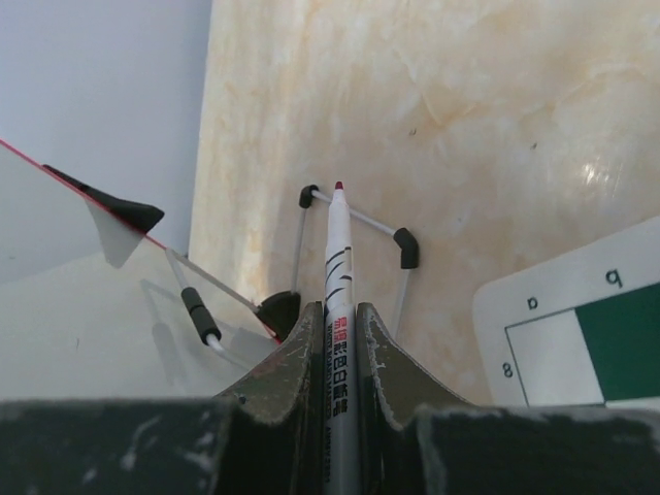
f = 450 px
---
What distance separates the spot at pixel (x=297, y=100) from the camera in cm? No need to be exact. about 40 cm
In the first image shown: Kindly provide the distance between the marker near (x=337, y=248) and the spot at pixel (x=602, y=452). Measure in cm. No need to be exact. about 12 cm
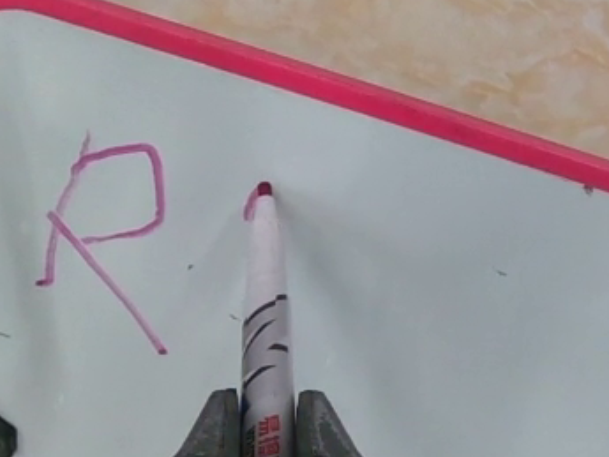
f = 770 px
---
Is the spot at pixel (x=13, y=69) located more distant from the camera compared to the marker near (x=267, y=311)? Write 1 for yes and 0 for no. 1
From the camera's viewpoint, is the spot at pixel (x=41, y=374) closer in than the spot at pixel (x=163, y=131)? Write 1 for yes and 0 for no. 0
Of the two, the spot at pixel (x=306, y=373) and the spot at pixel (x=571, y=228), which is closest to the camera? the spot at pixel (x=571, y=228)
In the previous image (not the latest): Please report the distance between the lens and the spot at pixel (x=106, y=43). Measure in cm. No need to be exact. about 69 cm
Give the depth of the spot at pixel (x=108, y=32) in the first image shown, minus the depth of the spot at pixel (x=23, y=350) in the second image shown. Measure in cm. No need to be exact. 47 cm
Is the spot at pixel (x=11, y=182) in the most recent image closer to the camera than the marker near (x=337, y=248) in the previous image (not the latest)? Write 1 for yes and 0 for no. 0
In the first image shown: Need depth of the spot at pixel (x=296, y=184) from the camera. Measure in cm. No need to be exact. about 41 cm
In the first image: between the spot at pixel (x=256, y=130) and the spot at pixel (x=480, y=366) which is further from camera the spot at pixel (x=256, y=130)
